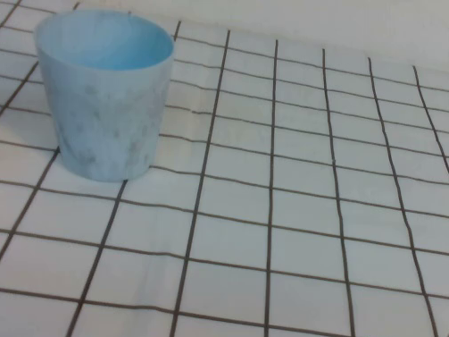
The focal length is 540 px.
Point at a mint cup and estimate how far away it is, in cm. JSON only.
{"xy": [106, 61], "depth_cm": 35.5}
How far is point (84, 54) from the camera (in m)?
0.347
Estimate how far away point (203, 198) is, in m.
0.364
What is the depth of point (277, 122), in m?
0.453
